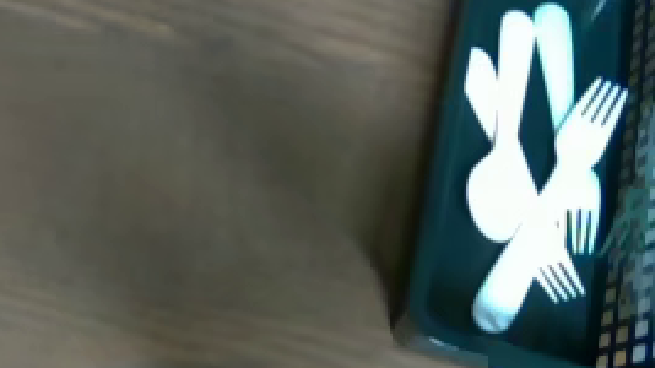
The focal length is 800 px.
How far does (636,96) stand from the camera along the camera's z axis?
0.48 meters

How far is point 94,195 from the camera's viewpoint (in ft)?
1.40

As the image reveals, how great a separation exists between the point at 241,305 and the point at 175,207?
0.216 ft

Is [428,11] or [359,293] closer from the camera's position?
[359,293]

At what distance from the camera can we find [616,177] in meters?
0.47

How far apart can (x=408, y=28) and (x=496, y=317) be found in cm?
18.5

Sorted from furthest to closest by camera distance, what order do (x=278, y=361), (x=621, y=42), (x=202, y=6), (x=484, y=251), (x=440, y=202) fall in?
1. (x=621, y=42)
2. (x=202, y=6)
3. (x=484, y=251)
4. (x=278, y=361)
5. (x=440, y=202)

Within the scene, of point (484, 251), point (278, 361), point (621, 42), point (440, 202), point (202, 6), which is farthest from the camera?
point (621, 42)

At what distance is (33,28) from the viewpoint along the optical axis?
1.505 feet

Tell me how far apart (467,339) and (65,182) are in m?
0.23

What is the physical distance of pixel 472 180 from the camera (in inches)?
17.32

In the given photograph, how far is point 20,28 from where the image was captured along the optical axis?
0.46 meters

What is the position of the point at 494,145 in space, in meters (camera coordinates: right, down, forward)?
(0.091, -0.020, 0.464)

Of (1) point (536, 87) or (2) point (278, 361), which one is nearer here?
(2) point (278, 361)

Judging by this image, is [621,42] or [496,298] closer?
[496,298]

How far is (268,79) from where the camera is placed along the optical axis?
0.47 meters

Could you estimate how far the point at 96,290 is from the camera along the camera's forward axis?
0.41 m

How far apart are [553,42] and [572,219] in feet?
0.37

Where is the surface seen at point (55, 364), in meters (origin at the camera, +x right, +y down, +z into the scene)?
(-0.140, 0.092, 0.389)

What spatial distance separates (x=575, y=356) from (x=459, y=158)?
124mm

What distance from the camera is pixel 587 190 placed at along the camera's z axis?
1.524 ft

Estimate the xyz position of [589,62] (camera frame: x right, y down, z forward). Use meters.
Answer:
(0.156, -0.072, 0.512)
